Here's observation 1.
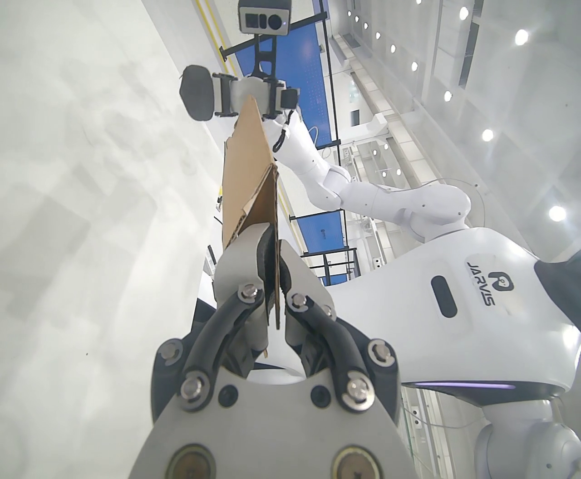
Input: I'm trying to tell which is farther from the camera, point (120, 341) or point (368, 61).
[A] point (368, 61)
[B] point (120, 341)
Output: A
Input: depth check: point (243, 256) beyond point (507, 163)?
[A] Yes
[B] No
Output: B
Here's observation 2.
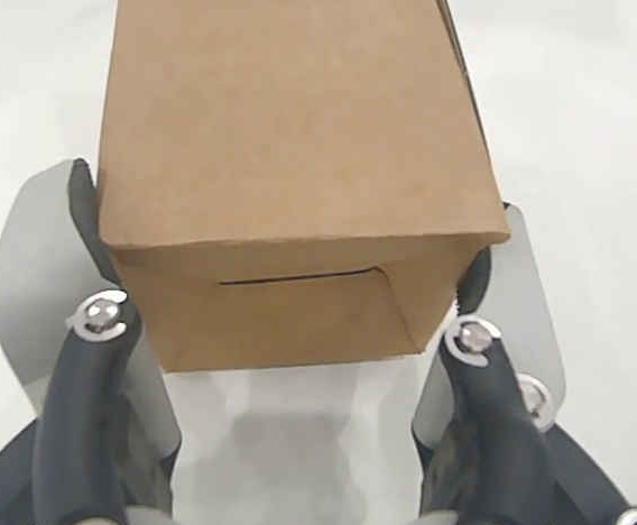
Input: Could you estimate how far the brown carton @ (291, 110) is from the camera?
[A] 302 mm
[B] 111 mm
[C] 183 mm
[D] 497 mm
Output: B
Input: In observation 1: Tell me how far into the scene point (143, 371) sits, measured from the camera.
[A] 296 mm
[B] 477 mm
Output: A
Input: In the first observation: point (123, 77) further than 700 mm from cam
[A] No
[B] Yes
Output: A
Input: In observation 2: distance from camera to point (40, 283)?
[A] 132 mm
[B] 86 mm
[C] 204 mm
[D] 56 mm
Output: B
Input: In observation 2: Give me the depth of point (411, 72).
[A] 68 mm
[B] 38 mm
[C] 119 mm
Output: C
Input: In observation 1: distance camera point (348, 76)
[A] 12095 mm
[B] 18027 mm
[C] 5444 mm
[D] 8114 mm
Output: C
